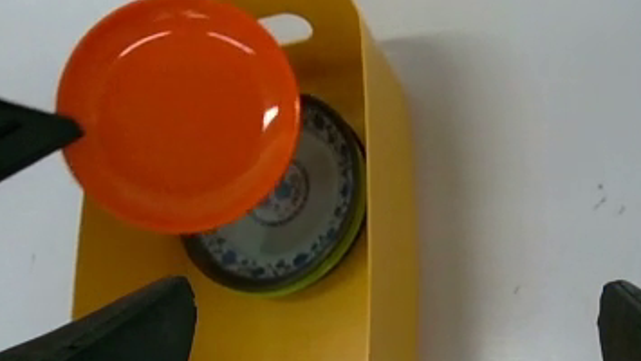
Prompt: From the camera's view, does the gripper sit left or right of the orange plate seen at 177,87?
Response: right

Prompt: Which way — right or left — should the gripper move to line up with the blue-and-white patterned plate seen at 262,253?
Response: left

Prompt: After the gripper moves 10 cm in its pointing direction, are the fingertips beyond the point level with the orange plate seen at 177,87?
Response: no

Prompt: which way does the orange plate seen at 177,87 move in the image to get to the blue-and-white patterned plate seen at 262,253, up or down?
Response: down

